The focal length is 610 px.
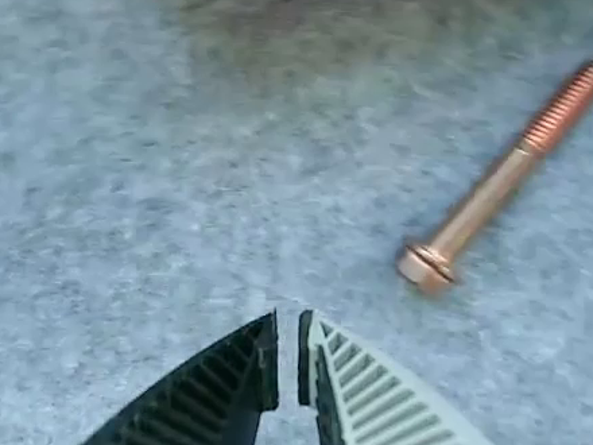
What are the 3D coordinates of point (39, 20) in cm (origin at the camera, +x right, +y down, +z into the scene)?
(-6.9, -5.4, 16.8)

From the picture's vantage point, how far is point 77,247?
17.6 centimetres

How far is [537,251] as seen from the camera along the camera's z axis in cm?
16.8

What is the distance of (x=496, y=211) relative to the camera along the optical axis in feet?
0.53

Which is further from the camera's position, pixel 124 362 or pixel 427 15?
pixel 124 362

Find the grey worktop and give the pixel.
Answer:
(80, 185)

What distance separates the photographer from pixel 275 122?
16.7 centimetres

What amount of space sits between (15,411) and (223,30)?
0.429ft

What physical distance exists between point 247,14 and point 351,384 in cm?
10.4

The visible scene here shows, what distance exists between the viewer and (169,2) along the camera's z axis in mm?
165

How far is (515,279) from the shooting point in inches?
6.70

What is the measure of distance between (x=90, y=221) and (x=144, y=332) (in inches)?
1.42

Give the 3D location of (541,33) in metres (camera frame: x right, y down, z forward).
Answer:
(0.063, -0.049, 0.158)

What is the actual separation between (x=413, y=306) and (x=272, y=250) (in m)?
0.04

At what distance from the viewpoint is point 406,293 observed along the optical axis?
0.568 ft

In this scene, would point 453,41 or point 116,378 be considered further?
point 116,378

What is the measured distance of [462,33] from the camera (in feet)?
0.52

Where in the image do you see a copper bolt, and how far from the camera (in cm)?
(506,177), 15.7 cm
